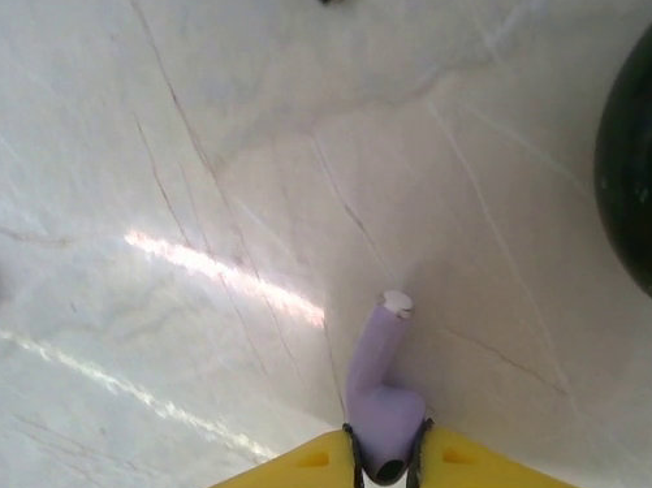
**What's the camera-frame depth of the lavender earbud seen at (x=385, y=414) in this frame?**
around 8.8 centimetres

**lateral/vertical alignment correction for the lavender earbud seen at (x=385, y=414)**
left by 0.0 centimetres / up by 1.1 centimetres

